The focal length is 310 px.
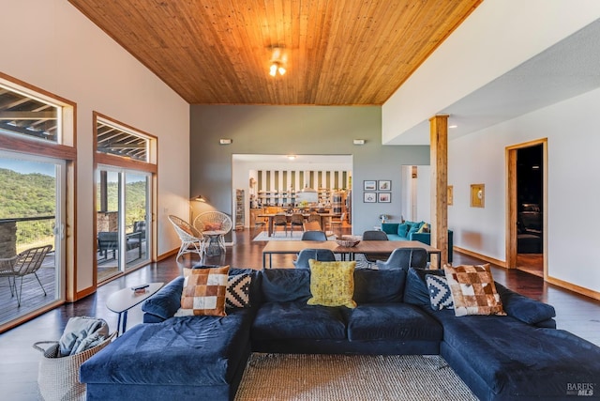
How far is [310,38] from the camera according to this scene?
5.04 metres

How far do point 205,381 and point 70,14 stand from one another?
16.1 ft

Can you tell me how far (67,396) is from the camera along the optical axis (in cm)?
211

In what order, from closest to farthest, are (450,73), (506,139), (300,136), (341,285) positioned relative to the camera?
(341,285) → (450,73) → (506,139) → (300,136)

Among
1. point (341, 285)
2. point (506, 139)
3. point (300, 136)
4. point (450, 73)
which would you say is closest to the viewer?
point (341, 285)

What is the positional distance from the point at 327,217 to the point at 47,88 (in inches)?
368

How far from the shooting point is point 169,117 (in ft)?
24.3

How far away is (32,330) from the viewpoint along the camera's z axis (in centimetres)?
333

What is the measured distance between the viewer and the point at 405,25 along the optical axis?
15.3 ft

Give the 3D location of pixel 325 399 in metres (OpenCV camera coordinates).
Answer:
(0.18, 1.43, 2.19)

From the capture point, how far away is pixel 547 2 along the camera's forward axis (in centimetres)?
299

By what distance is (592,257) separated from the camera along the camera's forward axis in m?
4.51

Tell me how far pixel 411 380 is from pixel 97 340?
247 cm

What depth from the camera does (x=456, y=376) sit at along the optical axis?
8.06 ft

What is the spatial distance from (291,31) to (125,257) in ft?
16.4

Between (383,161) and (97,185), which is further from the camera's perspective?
(383,161)

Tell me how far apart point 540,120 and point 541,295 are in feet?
9.88

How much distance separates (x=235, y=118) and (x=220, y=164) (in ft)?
4.53

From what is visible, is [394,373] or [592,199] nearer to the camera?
[394,373]

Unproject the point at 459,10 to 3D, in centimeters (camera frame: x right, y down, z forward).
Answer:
(222, -263, 424)

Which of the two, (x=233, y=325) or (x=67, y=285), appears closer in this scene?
(x=233, y=325)

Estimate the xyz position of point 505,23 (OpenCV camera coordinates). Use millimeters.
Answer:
(2402, -2057, 3564)

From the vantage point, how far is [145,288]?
121 inches
